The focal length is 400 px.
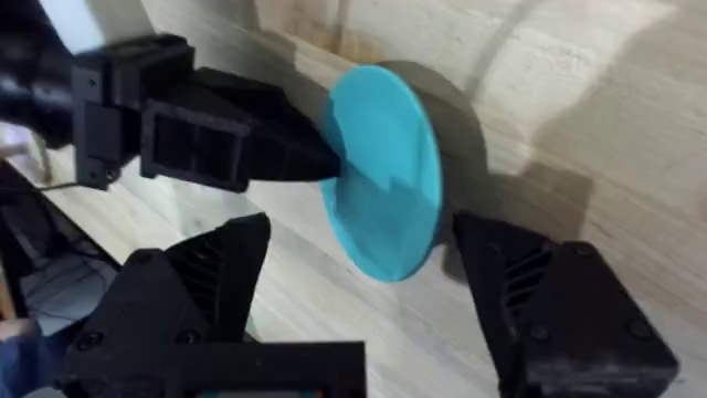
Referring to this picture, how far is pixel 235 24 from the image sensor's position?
10.71 inches

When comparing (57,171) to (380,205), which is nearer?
(380,205)

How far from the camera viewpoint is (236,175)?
0.20 meters

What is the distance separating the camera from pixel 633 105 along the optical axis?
165 millimetres

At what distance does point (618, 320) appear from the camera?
11.0 centimetres

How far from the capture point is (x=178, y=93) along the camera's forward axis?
7.90 inches

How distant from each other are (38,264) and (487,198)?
2.86 m

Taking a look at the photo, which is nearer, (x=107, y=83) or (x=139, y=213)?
(x=107, y=83)

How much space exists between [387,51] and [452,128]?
55 mm

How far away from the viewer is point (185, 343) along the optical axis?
0.354 feet

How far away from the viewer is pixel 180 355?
4.02 inches

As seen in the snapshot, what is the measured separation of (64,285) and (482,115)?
2753 millimetres

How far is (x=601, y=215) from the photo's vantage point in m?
0.19

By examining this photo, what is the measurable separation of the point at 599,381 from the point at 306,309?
10.28 inches

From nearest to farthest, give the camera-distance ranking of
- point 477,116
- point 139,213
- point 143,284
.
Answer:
1. point 143,284
2. point 477,116
3. point 139,213

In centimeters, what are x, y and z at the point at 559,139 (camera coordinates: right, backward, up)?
(9.2, -18.5, 2.4)

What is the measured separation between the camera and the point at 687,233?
0.17m

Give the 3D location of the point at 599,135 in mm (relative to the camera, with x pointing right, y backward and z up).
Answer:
(105, -175, 25)

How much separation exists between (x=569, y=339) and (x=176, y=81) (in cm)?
21.0

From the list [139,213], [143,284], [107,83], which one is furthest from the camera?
[139,213]

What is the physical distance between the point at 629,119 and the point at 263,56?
21.1 centimetres

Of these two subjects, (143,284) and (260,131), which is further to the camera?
(260,131)

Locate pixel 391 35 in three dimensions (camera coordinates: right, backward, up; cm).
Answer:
(1.8, -21.3, 8.3)
